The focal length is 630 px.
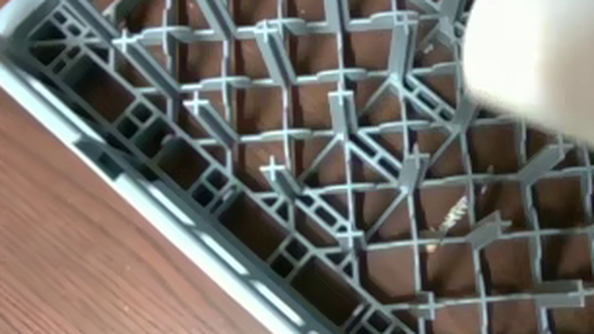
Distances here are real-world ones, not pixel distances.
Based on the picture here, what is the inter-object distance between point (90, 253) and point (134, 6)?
168 mm

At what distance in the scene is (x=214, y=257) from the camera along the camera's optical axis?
31.6 cm

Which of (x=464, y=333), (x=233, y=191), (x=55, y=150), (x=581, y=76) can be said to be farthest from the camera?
(x=55, y=150)

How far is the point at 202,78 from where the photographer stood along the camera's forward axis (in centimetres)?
42.9

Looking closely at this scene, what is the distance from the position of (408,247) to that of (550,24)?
191 millimetres

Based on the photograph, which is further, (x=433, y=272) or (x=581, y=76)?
(x=433, y=272)

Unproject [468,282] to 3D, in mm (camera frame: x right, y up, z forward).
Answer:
(107, -72, 380)

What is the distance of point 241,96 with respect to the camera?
0.42m

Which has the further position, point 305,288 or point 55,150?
point 55,150

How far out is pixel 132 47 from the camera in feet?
1.40

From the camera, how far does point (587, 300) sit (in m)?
0.36

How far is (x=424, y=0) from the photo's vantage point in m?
0.42

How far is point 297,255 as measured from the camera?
0.40 meters

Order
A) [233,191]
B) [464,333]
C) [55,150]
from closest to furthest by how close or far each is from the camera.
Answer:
[464,333] < [233,191] < [55,150]

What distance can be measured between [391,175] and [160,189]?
0.14 m

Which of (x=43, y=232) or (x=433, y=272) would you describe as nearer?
(x=433, y=272)

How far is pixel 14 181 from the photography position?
0.44m

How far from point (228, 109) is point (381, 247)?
13.2 cm

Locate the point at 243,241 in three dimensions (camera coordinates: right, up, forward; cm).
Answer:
(-3.2, -4.7, 40.2)

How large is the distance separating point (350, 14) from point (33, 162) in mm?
232

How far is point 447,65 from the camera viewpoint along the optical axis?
0.40 metres

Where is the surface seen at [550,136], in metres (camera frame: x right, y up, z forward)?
(0.164, 0.019, 0.390)

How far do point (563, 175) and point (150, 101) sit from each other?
0.883 ft
